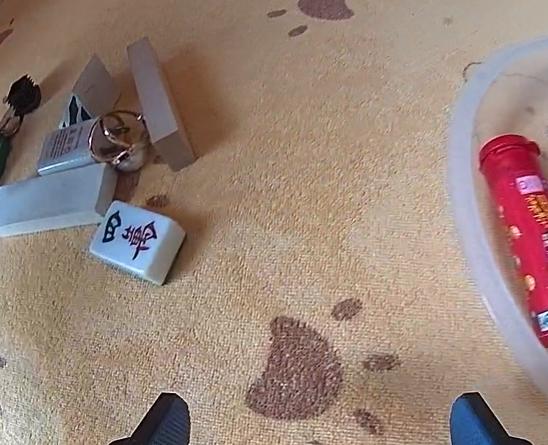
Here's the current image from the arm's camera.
Q1. Find the depth of pixel (409, 301). (Unit: inches)
A1. 6.7 inches

Q2. From the camera, how far is pixel (235, 412) (inches)?
A2. 6.4 inches

Q3. Find the distance between pixel (525, 122) and the camera. (Unit: inches)
A3. 7.7 inches

Q4. For this image, determine the depth of pixel (422, 17). (Unit: inches)
A4. 9.5 inches

